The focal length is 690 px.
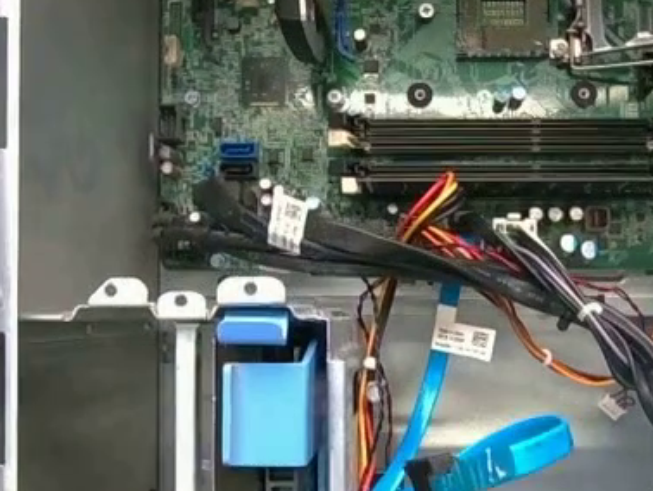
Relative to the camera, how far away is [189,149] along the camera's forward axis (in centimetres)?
32.8

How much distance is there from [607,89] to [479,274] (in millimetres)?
126

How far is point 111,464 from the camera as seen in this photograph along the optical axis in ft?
0.898

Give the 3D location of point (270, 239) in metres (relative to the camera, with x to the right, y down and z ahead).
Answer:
(-0.020, -0.002, 0.252)

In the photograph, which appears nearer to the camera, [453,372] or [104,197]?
[104,197]

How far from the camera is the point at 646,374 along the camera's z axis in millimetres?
227

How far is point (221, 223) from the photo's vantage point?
27.0 centimetres

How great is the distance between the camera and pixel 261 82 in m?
0.327

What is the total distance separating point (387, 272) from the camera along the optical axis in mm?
250

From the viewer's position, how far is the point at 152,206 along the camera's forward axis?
1.053 ft

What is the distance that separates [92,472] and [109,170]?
114 millimetres

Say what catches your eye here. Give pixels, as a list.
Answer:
- blue disk wire (496,452)

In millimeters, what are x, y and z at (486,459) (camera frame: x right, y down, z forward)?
(50, 66, 205)

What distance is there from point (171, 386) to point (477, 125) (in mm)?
188

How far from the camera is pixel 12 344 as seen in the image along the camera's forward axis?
173mm

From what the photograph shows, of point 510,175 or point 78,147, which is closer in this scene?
point 78,147

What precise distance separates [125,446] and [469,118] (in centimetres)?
20.7

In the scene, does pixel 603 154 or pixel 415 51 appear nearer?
pixel 603 154
